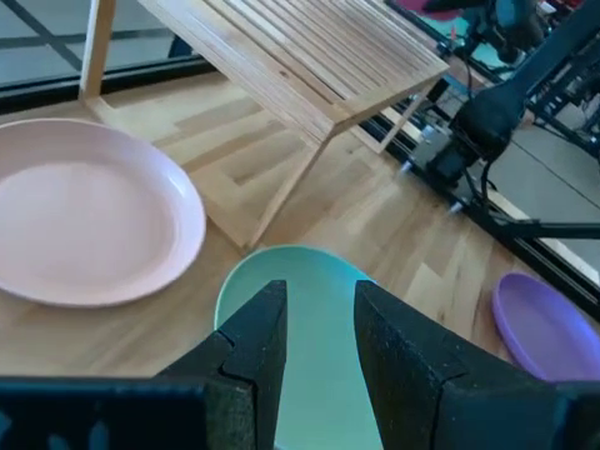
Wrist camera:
Relative to the surface at <330, 183>, the surface at <10, 26> is further back by 1239 millimeters.
Going straight from the surface at <164, 139> to the surface at <330, 183> covers 226 millimeters.
The surface at <10, 26> and the surface at <19, 63> sit about 282 millimeters from each other.
Measured from the camera, the closer of the surface at <535, 145> and the surface at <403, 424> is the surface at <403, 424>.
The surface at <19, 63> has a depth from the camera of 1676 millimeters.
